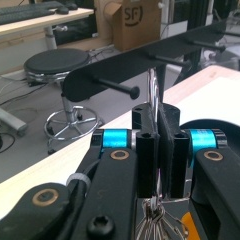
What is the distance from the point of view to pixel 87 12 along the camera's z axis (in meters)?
1.432

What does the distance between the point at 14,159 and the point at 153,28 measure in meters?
2.087

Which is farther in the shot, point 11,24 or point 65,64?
point 11,24

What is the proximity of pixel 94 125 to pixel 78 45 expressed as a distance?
156.3 centimetres

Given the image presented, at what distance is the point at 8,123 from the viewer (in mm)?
1466

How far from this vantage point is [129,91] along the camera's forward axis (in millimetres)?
129

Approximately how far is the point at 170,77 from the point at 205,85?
1638 millimetres

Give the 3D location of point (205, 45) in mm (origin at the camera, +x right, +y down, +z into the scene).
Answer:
(89, -78, 220)

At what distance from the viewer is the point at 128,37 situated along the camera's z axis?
8.180ft

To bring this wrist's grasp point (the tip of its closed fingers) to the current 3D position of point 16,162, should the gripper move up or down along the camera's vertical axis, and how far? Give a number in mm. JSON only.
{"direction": "down", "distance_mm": 232}

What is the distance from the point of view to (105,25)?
2687 mm

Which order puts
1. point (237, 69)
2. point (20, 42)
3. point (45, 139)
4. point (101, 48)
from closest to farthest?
1. point (45, 139)
2. point (20, 42)
3. point (237, 69)
4. point (101, 48)

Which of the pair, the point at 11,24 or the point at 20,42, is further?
the point at 20,42

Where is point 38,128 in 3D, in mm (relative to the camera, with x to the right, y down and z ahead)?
(-546, 57, 1502)

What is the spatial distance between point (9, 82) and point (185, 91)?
2003mm

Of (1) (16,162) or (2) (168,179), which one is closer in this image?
(2) (168,179)

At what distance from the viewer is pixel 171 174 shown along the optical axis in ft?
0.278

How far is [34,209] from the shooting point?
0.181 ft

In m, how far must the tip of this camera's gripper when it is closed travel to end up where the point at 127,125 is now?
0.322

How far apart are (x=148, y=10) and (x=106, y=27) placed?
0.573 m

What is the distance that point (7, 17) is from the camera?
1246 mm

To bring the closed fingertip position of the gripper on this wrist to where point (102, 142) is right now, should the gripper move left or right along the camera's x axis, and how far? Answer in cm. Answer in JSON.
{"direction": "left", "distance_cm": 2.5}

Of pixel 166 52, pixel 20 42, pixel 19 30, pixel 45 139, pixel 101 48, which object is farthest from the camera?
pixel 101 48

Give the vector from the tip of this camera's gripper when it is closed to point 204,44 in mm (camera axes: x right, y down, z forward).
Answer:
(71, -86, 108)

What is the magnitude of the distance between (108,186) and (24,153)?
54.42 inches

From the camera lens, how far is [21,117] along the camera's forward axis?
1.626 metres

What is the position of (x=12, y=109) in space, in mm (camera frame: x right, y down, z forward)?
(-820, -81, 1718)
